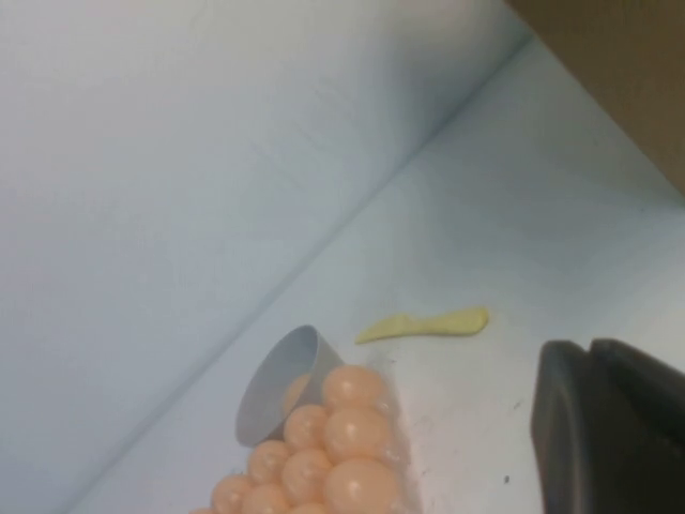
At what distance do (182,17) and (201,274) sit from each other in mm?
331

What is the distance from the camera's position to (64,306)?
88.1 centimetres

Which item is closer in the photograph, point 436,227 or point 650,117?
point 650,117

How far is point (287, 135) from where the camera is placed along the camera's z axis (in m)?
0.77

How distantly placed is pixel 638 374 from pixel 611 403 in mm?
13

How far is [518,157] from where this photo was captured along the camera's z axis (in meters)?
0.58

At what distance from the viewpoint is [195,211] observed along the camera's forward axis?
82.1 centimetres

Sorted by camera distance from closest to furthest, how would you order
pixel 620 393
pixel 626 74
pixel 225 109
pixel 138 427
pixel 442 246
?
1. pixel 620 393
2. pixel 626 74
3. pixel 442 246
4. pixel 225 109
5. pixel 138 427

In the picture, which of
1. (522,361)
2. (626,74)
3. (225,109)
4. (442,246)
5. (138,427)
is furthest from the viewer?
(138,427)

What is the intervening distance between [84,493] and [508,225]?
893mm

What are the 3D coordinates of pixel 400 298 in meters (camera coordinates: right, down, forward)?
(0.062, 0.032, 0.599)

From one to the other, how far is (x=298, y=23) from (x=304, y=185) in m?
0.20

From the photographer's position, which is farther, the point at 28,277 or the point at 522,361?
the point at 28,277

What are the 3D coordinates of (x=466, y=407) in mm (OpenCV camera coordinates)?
(88, 95, 432)

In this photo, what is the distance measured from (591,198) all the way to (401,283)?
8.16 inches

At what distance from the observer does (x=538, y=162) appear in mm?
546

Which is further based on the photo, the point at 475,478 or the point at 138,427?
the point at 138,427

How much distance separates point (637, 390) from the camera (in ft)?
0.31

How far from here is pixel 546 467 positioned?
11.1 cm

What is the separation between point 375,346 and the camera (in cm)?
58.4

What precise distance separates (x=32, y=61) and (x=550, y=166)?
0.55 m

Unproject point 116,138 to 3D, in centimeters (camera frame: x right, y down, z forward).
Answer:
(-25.3, -14.6, 75.8)

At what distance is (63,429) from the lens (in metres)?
1.01
